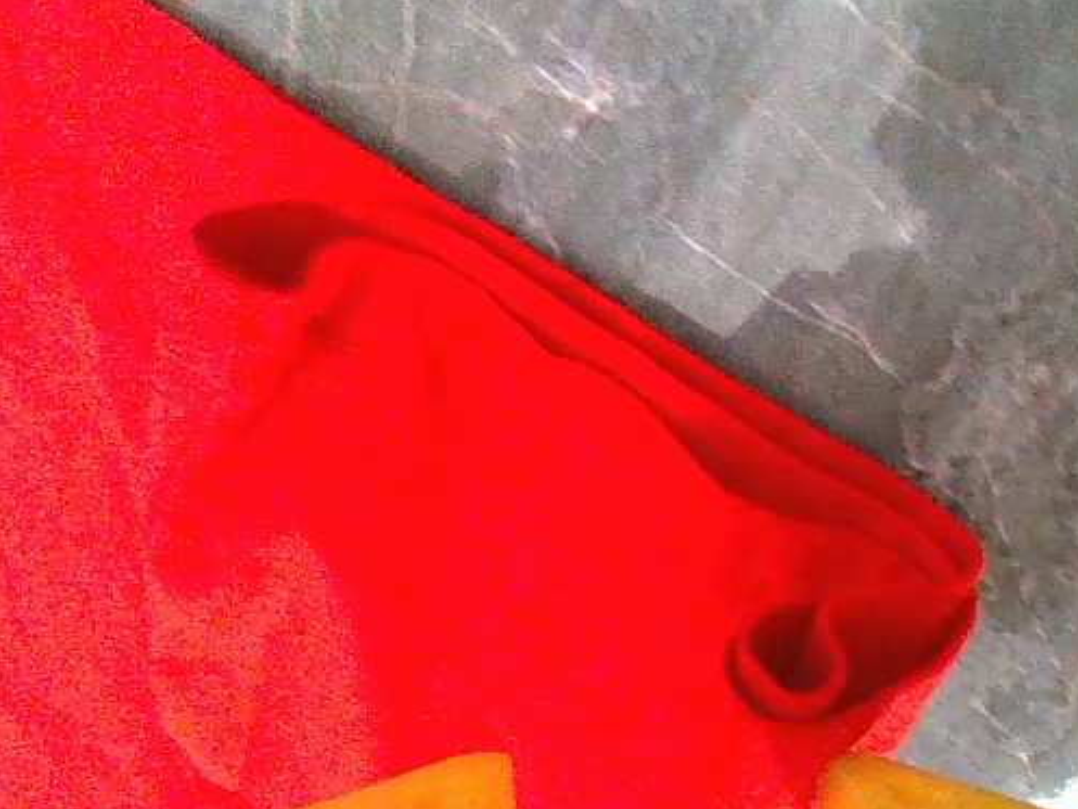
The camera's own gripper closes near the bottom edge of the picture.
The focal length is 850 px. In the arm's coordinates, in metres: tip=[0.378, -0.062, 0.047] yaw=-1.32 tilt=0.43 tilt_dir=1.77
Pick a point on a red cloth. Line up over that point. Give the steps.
Red cloth: pixel (343, 499)
Spot straight below the gripper: (745, 660)
Error right in the image ≈ -0.062 m
Error up in the image ≈ 0.014 m
Image right, in the arm's axes = (cos(yaw), sin(yaw)) = (cos(-1.32), sin(-1.32)) = (0.248, -0.969)
Image up, in the arm's axes = (-sin(yaw), cos(yaw)) = (0.969, 0.248)
Move = error right · image right + error up · image up = -0.062 · (0.248, -0.969) + 0.014 · (0.969, 0.248) = (-0.002, 0.064) m
Goal = tip + move = (0.378, -0.062) + (-0.002, 0.064) = (0.376, 0.002) m
Length of the move = √((-0.002)² + 0.064²) = 0.064 m
Lined up already (within 0.02 m)? 0.064 ≥ 0.02, so no
